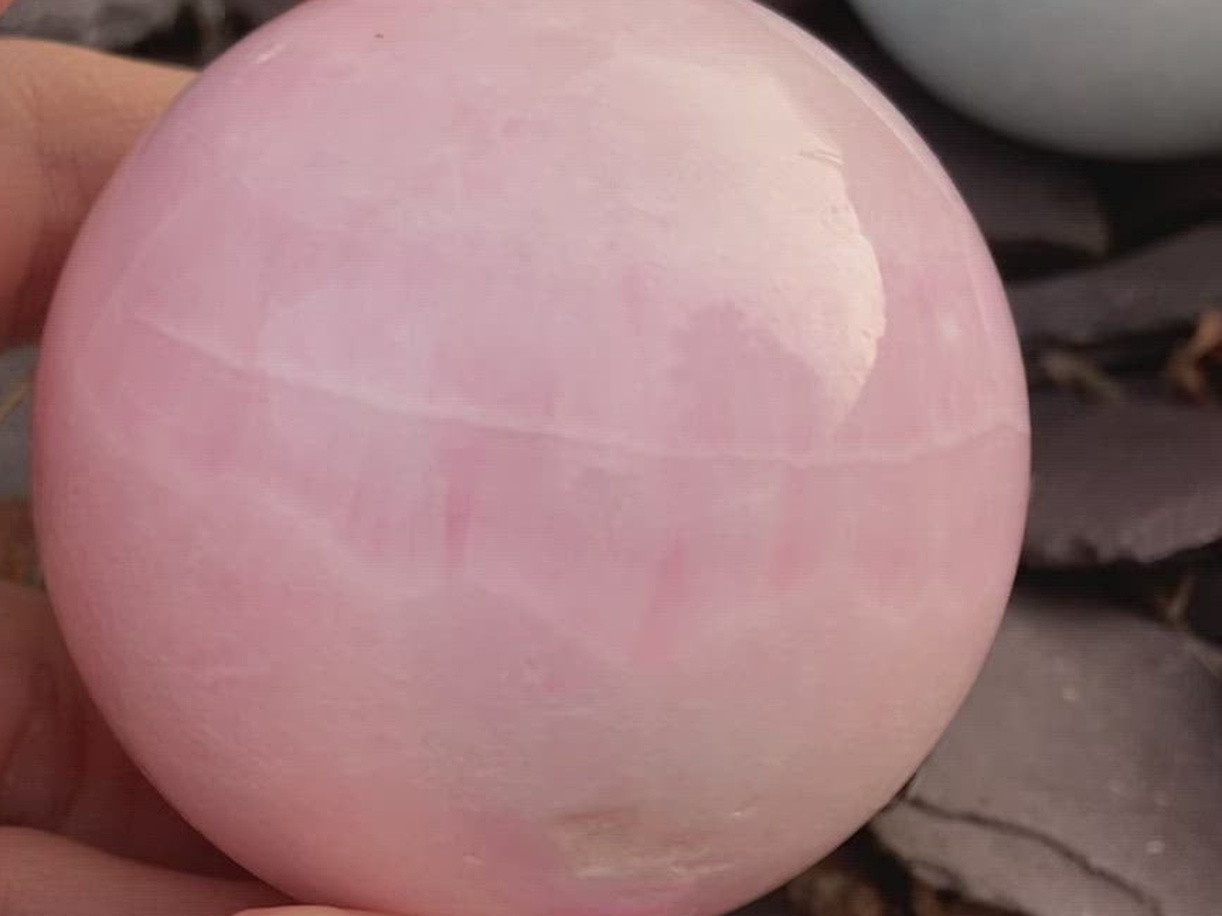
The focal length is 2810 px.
> Depth of the pink sphere at (528, 450) from the viewer? In centimetres, please. Digits only.
16.4
